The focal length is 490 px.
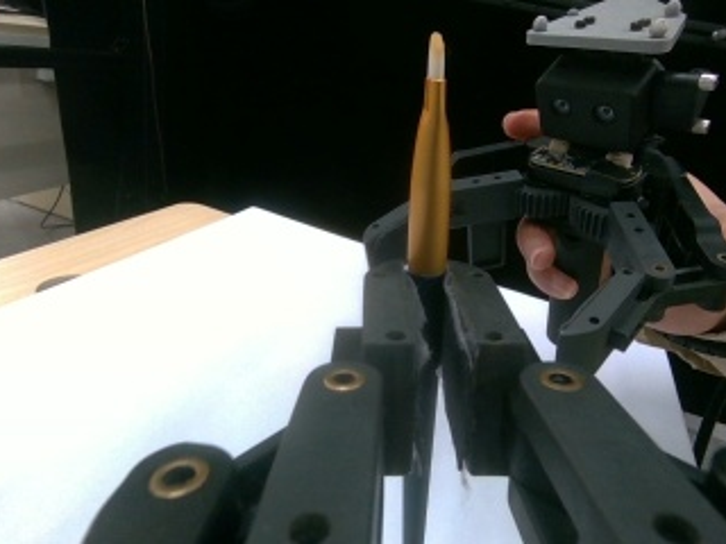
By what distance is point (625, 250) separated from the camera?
17.9 cm

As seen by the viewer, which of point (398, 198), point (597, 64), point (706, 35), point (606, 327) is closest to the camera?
point (606, 327)

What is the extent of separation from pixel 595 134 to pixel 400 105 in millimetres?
979

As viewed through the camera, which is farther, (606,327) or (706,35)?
(706,35)

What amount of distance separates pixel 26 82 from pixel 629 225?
1.798 m

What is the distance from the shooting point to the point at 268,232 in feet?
1.875

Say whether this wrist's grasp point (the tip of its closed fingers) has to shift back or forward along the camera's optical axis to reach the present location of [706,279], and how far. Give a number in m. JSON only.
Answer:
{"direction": "forward", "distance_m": 0.053}

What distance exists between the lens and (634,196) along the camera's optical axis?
200 millimetres

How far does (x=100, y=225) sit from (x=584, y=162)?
1.459 metres

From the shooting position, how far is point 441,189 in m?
0.097

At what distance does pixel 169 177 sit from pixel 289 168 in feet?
1.299

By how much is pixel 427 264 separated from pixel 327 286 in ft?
1.281

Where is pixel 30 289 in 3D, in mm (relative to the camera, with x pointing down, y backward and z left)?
(15, -425, 283)

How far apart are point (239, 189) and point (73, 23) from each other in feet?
1.759

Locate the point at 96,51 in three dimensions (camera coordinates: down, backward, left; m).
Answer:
(-0.532, -1.192, 0.640)

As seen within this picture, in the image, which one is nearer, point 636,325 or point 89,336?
point 636,325

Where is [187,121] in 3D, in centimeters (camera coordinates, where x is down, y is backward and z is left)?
(-43.2, -141.9, 50.2)

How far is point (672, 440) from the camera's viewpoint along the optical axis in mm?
356

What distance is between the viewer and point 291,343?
386 millimetres

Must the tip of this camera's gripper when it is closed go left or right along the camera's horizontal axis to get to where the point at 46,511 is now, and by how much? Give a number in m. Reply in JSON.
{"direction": "left", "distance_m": 0.161}

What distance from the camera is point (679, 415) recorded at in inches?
15.13

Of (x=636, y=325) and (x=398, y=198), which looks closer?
(x=636, y=325)

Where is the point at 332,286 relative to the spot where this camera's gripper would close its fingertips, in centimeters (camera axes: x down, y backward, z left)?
(0.7, -36.6, 4.2)

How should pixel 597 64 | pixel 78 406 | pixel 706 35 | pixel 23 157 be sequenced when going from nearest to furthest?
1. pixel 597 64
2. pixel 78 406
3. pixel 706 35
4. pixel 23 157

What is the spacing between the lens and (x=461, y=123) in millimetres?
1083

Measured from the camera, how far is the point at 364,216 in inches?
50.12

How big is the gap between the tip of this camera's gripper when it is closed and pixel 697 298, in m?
0.116
